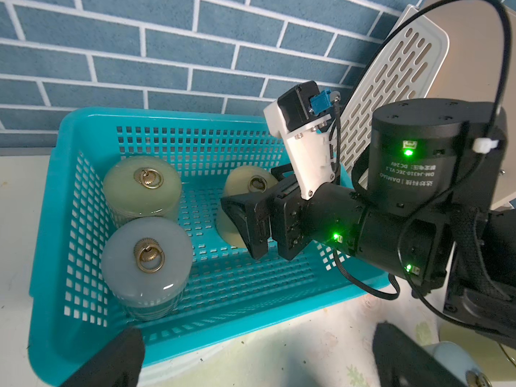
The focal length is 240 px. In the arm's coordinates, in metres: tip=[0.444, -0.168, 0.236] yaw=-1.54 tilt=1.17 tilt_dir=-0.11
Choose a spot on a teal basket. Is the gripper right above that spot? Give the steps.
Teal basket: at (242, 293)
Where the gripper would land: (192, 374)
Offset right in the picture ≈ 0.052 m
Offset up in the picture ≈ 0.083 m
Picture right, in the arm's axes = (cos(yaw), sin(yaw)) = (cos(-1.54), sin(-1.54)) = (0.031, -1.000)
Picture up, in the arm's axes = (-sin(yaw), cos(yaw)) = (1.000, 0.031)
Move = offset right × picture right + offset up × picture up = 0.052 × (0.031, -1.000) + 0.083 × (1.000, 0.031) = (0.085, -0.049) m
Target = tip + move = (0.444, -0.168) + (0.085, -0.049) = (0.529, -0.217) m
Distance to move = √(0.085² + (-0.049)²) = 0.098 m
Lined up (within 0.02 m)? 0.098 ≥ 0.02, so no
